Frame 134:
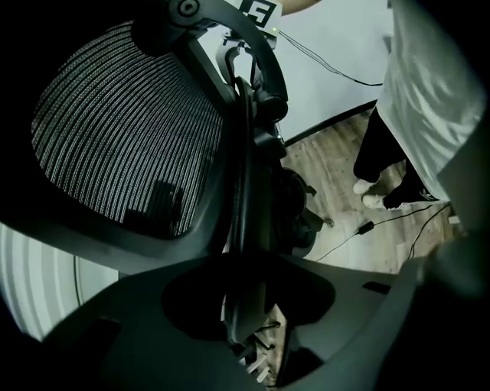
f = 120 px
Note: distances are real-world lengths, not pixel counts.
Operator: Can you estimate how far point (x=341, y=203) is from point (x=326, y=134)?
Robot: 69 cm
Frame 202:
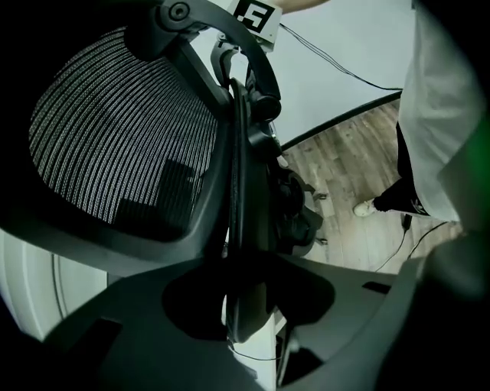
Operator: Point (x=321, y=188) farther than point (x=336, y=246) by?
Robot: 17 cm
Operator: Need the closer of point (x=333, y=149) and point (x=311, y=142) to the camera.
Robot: Point (x=333, y=149)
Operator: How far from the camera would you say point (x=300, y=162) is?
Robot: 102 cm
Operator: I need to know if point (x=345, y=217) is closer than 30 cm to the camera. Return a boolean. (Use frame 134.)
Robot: False
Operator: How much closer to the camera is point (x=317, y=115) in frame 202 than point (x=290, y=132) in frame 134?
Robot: 26 cm
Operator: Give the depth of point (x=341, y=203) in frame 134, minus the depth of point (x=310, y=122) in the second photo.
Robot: -12 cm
